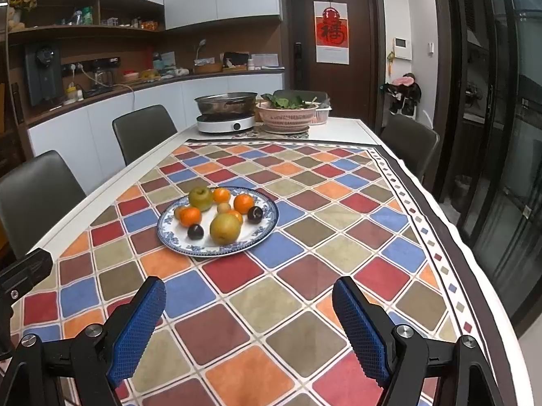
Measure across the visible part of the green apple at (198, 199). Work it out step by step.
True size ≈ 4.7 cm
Opposite edges: (188, 201), (213, 198)
Apparent size = √((213 - 188)² + (201 - 198)²) = 25 px
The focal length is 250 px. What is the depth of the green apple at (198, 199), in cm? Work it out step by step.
Distance = focal length · true size / apparent size = 250 · 4.7 / 25 = 47.0 cm
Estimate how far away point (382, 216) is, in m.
0.437
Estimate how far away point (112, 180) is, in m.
0.657
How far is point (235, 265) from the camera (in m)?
0.356
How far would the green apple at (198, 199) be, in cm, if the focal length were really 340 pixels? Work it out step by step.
Distance = focal length · true size / apparent size = 340 · 4.7 / 25 = 63.9 cm
